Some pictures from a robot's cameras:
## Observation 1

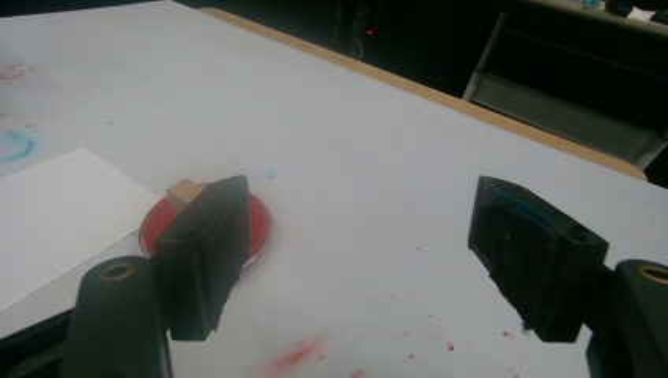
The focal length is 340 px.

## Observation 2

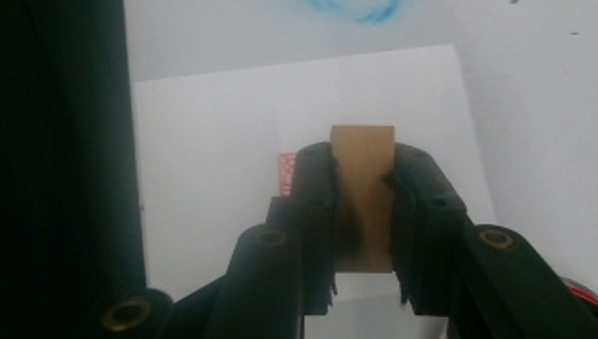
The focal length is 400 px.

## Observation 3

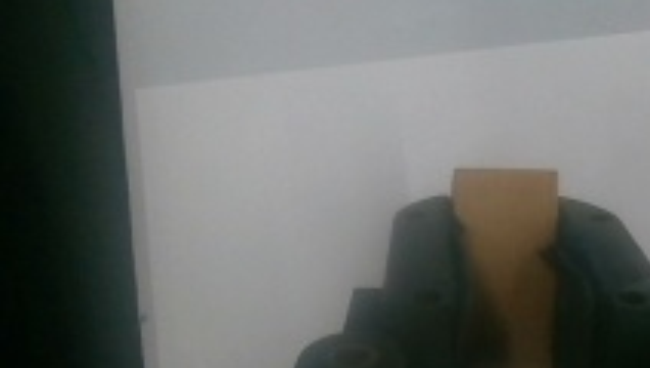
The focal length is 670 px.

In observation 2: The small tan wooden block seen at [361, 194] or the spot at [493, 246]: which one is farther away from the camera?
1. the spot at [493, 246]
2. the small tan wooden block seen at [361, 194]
2
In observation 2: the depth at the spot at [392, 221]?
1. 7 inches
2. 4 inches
2
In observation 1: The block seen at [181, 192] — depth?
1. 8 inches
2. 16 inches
1
